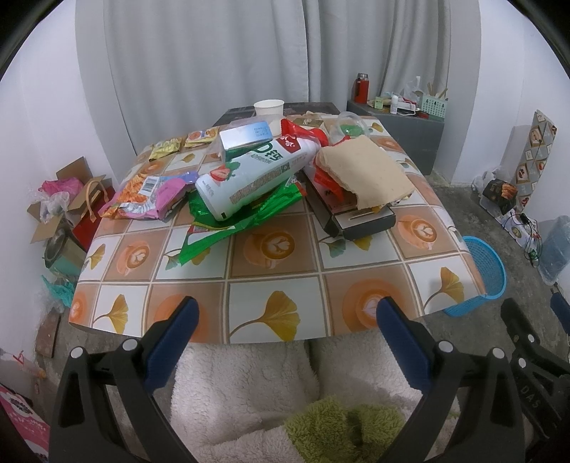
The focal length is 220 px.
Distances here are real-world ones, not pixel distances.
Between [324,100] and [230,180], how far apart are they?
1.134 m

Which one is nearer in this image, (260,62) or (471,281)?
(471,281)

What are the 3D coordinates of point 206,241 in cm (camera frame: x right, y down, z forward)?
(-7.1, 0.1, 18.9)

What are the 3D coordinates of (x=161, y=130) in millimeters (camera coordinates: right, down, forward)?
(-767, -682, 1082)

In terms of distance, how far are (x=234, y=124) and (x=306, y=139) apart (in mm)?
385

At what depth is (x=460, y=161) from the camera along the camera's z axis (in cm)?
100.6

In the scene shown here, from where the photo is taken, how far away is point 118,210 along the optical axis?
30.3cm

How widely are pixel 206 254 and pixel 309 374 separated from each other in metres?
0.183

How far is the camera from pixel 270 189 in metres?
0.278

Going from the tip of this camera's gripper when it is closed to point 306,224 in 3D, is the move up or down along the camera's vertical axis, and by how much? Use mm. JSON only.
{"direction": "up", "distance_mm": 55}

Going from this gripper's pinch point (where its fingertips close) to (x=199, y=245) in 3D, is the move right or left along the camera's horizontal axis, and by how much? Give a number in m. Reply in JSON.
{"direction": "left", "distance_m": 0.077}

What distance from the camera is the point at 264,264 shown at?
9.22 inches

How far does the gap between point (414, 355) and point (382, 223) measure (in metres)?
0.202

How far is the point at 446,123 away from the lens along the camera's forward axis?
97.4 cm

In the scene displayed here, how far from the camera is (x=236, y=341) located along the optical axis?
0.600 feet

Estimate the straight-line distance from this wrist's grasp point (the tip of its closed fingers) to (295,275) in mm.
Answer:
92

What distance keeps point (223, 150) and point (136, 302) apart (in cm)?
22.8

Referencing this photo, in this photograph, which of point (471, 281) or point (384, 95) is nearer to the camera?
point (471, 281)

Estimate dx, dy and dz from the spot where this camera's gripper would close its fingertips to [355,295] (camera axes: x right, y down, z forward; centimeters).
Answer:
(6.9, 1.9, 7.1)

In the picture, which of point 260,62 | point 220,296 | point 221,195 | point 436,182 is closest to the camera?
point 220,296

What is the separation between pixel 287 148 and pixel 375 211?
13.5cm

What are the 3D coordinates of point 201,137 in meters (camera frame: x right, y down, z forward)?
(-0.220, -0.272, 0.502)

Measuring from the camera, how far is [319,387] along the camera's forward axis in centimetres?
20.4

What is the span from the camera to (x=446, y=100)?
0.849 metres

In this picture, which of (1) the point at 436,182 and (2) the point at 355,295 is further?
(1) the point at 436,182

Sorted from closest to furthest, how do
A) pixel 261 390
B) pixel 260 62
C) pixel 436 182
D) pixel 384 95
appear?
pixel 261 390, pixel 260 62, pixel 384 95, pixel 436 182

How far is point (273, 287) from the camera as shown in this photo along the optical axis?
216 mm
